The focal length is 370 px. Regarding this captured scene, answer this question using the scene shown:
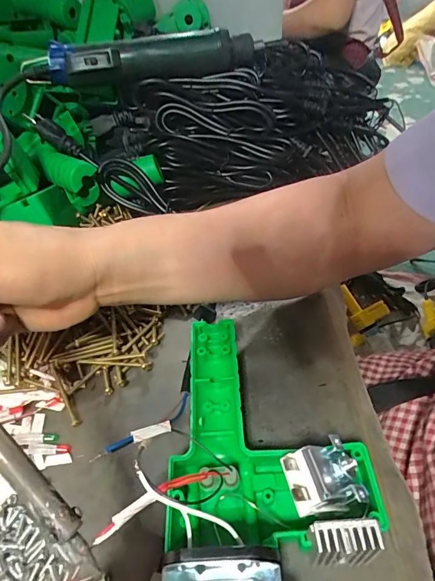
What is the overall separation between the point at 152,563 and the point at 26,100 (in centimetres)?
46.8

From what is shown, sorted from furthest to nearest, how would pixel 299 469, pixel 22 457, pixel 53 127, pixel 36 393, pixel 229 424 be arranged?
pixel 53 127
pixel 36 393
pixel 229 424
pixel 299 469
pixel 22 457

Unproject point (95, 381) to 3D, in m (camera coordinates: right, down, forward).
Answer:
(-0.098, 0.073, 0.301)

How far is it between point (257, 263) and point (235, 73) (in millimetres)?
293

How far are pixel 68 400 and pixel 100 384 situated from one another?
0.084 ft

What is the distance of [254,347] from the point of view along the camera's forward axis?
311 mm

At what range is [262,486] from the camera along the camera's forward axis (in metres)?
0.229

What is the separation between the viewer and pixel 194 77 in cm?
42.6

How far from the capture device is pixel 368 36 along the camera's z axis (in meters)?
1.007

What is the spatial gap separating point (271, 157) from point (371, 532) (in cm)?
37.8

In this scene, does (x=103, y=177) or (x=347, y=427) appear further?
(x=103, y=177)

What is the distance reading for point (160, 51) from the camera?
40.1cm

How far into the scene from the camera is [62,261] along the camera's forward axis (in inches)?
7.57

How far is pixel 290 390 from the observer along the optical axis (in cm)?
28.1

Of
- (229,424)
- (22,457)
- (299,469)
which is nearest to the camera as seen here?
(22,457)

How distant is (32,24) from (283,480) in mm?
657

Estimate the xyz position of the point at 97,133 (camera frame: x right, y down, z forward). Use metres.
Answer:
(-0.152, -0.198, 0.471)

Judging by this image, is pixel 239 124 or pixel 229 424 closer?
pixel 229 424

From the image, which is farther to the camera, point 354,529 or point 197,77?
point 197,77

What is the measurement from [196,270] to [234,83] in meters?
0.300

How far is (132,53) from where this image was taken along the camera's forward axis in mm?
395

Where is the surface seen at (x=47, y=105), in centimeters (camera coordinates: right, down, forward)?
(-20.4, -22.3, 45.0)

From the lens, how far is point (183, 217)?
0.241 meters
